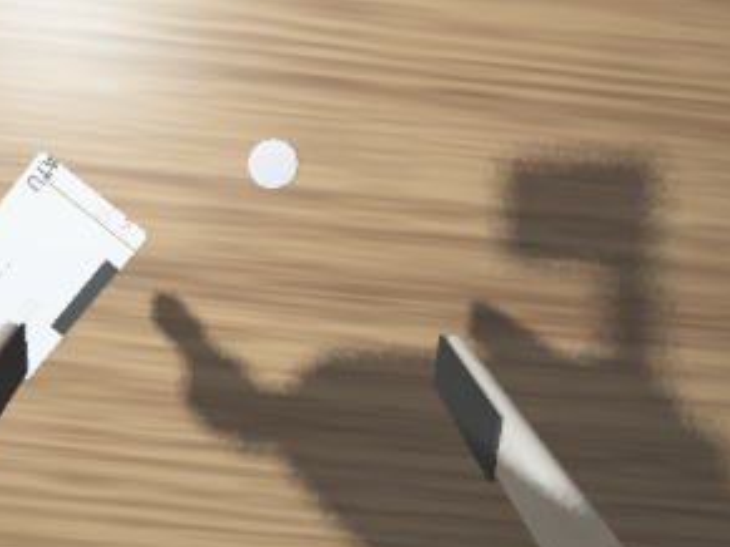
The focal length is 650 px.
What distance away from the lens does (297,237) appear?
268 millimetres

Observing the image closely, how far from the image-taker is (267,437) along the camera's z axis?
294 mm

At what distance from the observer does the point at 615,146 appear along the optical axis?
0.29m

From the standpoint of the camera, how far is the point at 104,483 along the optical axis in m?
0.28

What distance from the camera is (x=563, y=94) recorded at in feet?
0.90

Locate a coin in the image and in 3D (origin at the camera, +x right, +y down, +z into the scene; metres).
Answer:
(272, 164), at (-0.038, -0.043, 0.255)

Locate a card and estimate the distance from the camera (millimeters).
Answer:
[36, 262], 246 millimeters

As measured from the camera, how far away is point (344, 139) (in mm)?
261
